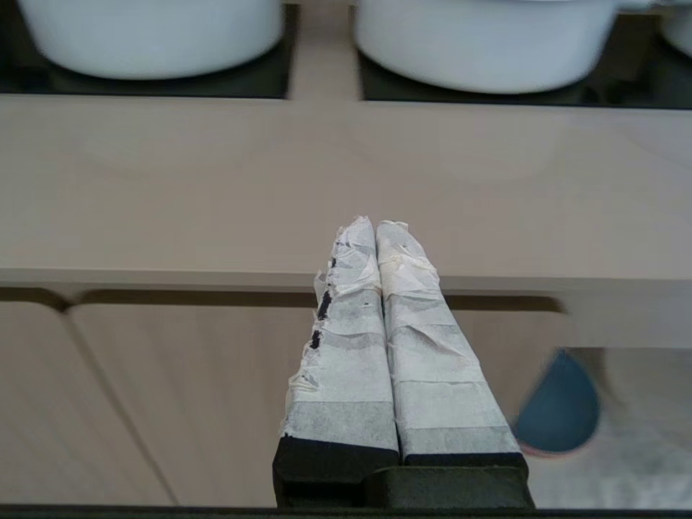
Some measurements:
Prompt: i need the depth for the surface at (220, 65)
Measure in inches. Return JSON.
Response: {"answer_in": 21.3}

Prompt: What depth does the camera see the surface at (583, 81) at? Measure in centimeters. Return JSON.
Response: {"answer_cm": 57.3}

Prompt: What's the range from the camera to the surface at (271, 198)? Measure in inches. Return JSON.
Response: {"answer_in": 15.5}

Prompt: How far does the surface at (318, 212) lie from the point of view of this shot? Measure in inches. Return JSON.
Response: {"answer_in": 15.0}

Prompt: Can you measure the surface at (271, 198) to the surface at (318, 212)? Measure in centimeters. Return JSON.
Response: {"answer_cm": 4.3}

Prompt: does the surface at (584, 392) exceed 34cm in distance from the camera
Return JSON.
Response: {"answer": true}

